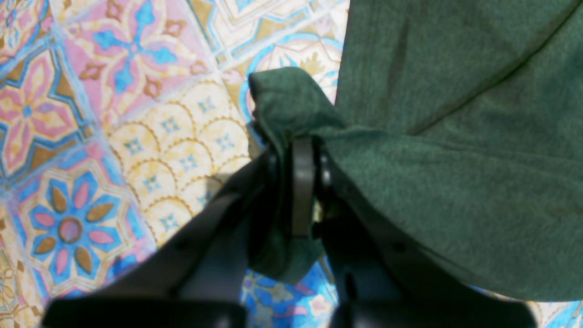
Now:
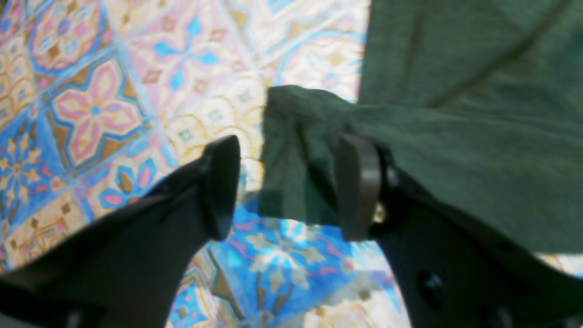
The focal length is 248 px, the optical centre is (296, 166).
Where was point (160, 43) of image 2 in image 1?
[103, 31]
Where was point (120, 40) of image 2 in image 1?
[58, 27]
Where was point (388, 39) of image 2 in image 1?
[371, 49]
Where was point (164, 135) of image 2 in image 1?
[106, 145]
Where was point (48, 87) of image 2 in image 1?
out of view
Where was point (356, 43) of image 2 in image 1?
[334, 51]
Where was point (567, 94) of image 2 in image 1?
[557, 126]
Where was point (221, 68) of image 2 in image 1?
[178, 68]
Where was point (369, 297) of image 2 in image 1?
out of view
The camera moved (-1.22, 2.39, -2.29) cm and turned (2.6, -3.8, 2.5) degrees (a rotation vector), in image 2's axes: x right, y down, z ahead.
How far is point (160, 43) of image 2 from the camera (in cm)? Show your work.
In image 1: (103, 31)
Lens distortion: small
With the camera's turn undone = (103, 31) rotated by (-2.6, 3.8, -2.5) degrees = (127, 59)
Disparity in x = 127 - 160 = -33 px
Pixels from centre = 127 - 296 = -169 px
Depth = (focal length * move right - pixels from centre * move ahead) / disparity = (248 * (-1.22) - (-169) * (-2.29)) / (-33) = (-302.56 - 387.01) / (-33) = -689.57 / (-33) = 20.9 cm
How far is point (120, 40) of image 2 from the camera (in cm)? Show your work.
In image 1: (58, 27)
Lens distortion: too large to triangulate
Depth by eye ≈ 21.2 cm
